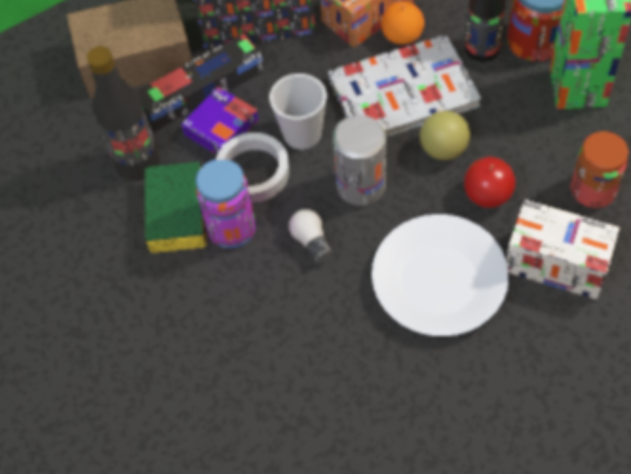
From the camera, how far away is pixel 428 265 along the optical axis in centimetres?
140.3

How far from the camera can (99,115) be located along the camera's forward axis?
1.379 m

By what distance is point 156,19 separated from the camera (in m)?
1.546

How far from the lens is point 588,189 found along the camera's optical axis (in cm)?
139.8

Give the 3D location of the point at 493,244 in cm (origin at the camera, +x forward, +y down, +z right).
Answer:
(139.1, 1.0, 22.9)

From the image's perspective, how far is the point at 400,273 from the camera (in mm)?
1398

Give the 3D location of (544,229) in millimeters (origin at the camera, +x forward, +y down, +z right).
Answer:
(1339, -9, 285)

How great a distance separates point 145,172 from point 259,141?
159mm

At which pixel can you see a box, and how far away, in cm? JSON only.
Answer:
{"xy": [219, 120], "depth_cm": 150.7}

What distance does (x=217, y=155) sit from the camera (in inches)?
59.48

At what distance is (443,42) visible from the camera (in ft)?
5.136

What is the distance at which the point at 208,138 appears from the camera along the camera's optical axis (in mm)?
1494
